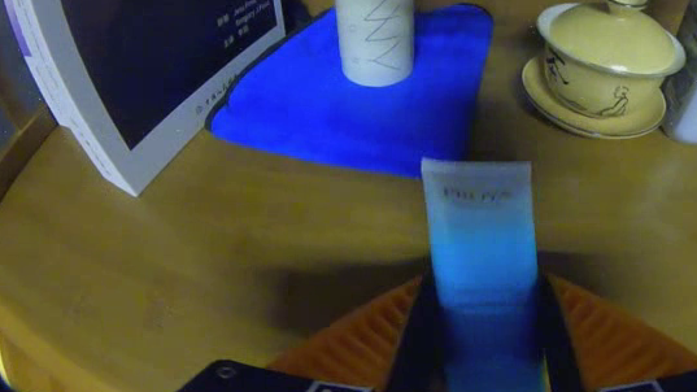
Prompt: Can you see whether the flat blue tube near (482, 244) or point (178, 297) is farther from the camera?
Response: Point (178, 297) is farther.

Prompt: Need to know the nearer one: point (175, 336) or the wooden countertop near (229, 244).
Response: Pretty sure it's point (175, 336).

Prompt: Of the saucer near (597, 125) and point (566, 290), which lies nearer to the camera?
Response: It's point (566, 290).

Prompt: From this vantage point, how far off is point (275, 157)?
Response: Close to 8.6 in.

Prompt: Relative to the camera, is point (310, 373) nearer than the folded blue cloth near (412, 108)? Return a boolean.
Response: True

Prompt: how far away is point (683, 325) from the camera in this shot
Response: That's 5.1 in.

